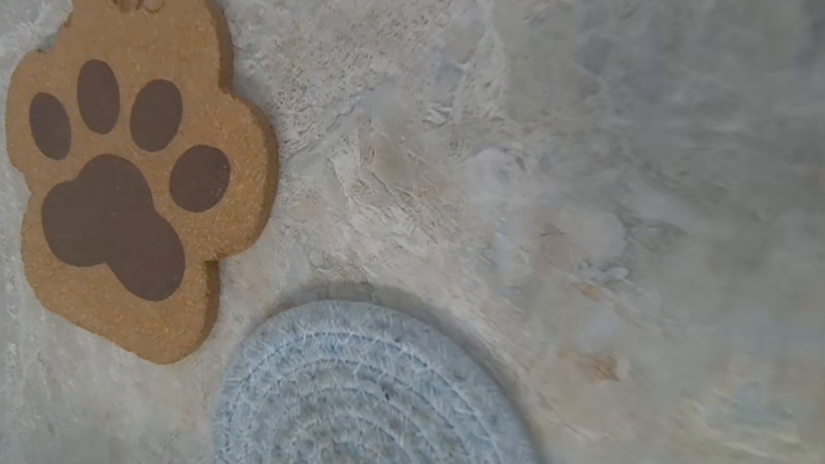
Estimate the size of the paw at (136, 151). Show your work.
Real size ≈ 12.5 cm
Edges: (55, 312), (212, 2)
Size in the image = √((212 − 55)² + (312 − 2)²) = 347 px
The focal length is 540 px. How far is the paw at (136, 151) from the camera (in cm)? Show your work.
Depth = focal length × real size ÷ size in the image = 540 × 12.5 ÷ 347 = 19.5 cm
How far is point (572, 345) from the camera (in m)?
0.14
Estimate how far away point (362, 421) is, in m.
0.16
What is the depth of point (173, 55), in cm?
17.7
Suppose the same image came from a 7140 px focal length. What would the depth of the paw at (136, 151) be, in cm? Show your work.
Depth = focal length × real size ÷ size in the image = 7140 × 12.5 ÷ 347 = 257.2 cm
